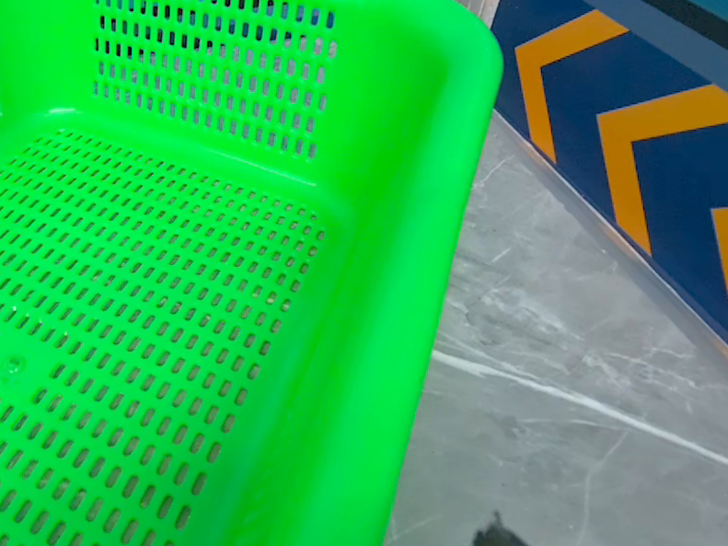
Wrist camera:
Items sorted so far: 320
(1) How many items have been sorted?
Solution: 320 items
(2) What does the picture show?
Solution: A bright green plastic basket with slotted holes is above a grey marbled floor, beside a dark blue panel with orange chevrons.
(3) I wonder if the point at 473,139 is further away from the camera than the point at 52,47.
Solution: No
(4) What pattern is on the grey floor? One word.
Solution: Marbled
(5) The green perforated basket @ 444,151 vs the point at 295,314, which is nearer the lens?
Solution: Should be the green perforated basket @ 444,151.
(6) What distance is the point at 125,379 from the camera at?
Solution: Approximately 22.0 cm.
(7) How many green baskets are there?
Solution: Just one
